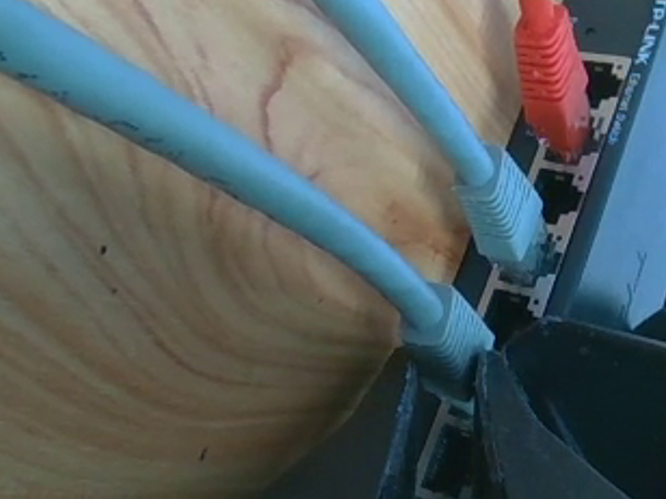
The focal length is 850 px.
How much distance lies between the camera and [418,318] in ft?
0.430

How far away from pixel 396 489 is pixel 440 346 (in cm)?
4.2

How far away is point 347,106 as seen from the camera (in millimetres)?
125

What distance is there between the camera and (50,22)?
0.076 m

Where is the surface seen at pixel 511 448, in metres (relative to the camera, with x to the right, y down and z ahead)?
(0.021, 0.024, 0.099)

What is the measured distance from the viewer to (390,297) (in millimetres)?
126

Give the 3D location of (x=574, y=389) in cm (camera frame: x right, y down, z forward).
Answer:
(4.2, 2.5, 14.4)

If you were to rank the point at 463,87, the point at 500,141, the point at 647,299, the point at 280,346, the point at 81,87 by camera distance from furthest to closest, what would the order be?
the point at 647,299 → the point at 500,141 → the point at 463,87 → the point at 280,346 → the point at 81,87

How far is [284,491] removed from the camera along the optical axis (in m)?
0.089

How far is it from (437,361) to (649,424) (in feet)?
0.121

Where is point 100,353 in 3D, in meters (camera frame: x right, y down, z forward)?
(-0.025, 0.011, 0.094)

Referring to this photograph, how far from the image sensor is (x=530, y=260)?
0.522 feet

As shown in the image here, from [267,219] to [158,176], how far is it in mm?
21

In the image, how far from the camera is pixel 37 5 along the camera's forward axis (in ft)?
0.261

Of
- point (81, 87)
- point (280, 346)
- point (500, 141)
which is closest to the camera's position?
point (81, 87)

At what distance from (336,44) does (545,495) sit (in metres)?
0.068

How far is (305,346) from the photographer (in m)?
0.129

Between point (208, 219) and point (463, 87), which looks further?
point (463, 87)

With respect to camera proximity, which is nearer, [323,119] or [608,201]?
[323,119]

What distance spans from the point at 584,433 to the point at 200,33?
0.304ft

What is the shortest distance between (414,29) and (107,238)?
68mm

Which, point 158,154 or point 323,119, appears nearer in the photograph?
point 158,154

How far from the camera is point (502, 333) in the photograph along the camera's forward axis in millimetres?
162
